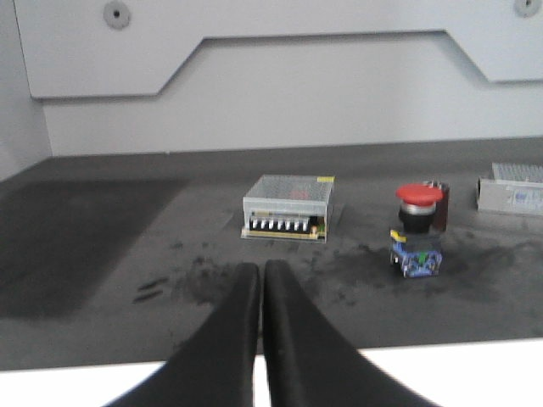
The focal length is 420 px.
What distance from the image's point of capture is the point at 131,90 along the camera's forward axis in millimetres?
902

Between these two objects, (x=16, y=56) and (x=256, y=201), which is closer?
(x=256, y=201)

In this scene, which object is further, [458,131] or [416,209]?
[458,131]

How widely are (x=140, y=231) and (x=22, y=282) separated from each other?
0.453 ft

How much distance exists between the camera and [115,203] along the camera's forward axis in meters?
0.615

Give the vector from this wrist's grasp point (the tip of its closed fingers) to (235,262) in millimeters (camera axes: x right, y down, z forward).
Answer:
(-27, 48, 299)

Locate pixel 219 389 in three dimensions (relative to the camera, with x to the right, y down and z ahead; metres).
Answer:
(-0.006, 0.030, 0.062)

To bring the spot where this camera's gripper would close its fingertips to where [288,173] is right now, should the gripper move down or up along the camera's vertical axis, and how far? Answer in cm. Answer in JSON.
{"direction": "up", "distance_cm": 5.1}

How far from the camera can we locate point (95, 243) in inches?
18.80

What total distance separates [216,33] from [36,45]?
368 mm

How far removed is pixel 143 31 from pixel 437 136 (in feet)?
2.288

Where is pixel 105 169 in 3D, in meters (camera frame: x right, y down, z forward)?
(-0.306, -0.031, 0.822)

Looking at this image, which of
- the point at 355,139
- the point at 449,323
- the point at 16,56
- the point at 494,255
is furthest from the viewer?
the point at 355,139

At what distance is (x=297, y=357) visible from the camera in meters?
0.072

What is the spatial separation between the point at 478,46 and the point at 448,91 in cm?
10.7

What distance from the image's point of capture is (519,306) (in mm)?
330

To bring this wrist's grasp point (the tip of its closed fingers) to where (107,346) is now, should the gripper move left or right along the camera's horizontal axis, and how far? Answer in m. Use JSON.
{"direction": "left", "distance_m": 0.111}

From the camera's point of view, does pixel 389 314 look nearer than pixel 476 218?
Yes

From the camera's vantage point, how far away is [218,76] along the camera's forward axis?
921mm

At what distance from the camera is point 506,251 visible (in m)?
0.423

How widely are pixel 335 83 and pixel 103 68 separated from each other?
1.639 feet

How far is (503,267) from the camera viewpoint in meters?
0.392

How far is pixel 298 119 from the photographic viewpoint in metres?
0.961

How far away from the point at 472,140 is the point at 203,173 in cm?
62.9

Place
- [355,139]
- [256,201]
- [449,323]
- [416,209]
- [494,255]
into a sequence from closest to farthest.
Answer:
[449,323], [416,209], [494,255], [256,201], [355,139]

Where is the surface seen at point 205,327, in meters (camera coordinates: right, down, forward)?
(-0.011, 0.028, 0.082)

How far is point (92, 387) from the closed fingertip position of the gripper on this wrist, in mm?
172
